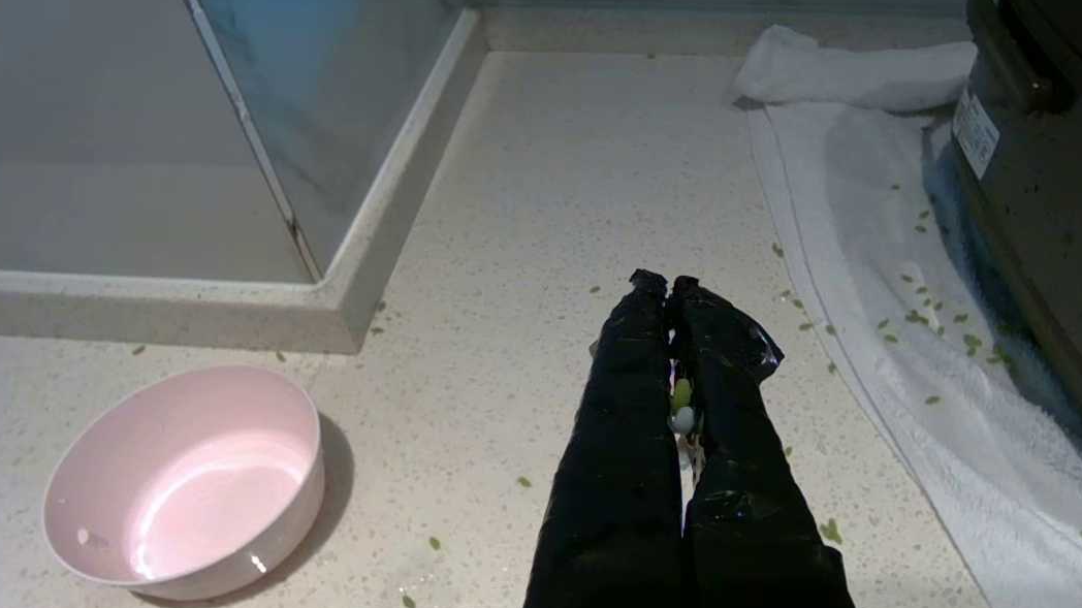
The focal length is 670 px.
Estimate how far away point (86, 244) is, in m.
0.38
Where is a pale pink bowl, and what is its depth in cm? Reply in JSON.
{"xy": [182, 503], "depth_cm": 34.1}
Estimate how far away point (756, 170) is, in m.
0.53
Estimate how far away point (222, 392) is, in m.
0.35
